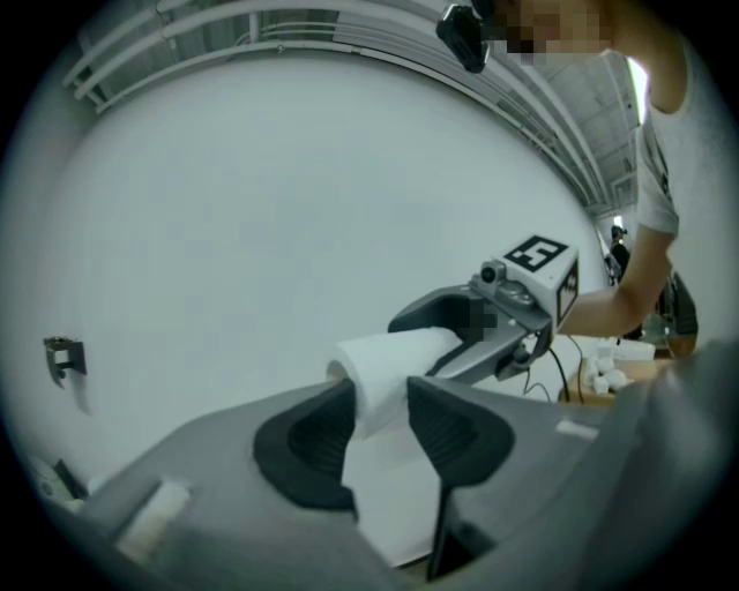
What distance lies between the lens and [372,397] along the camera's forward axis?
3.77 inches

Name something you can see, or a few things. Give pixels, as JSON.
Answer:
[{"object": "loose sheet", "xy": [388, 495]}]

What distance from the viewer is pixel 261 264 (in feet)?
0.94

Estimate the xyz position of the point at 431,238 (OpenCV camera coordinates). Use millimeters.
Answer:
(143, -136, 407)

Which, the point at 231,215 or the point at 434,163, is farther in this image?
the point at 434,163

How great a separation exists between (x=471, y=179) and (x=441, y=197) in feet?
0.72

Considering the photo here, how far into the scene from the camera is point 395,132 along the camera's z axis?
17.37 inches

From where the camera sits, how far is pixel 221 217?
269 millimetres

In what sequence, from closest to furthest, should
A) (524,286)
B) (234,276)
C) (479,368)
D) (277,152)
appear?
(479,368)
(524,286)
(234,276)
(277,152)

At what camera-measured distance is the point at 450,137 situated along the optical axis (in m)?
0.53

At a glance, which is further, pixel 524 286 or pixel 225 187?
pixel 225 187

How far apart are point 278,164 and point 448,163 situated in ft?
1.73

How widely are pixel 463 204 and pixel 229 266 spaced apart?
62.2 cm

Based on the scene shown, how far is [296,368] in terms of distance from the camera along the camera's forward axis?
0.28 metres

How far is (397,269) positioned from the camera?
14.40 inches

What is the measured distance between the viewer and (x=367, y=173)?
0.38 metres

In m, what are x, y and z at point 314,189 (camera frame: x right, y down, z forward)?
(-0.127, -0.226, 0.336)

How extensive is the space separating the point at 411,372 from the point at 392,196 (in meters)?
0.41
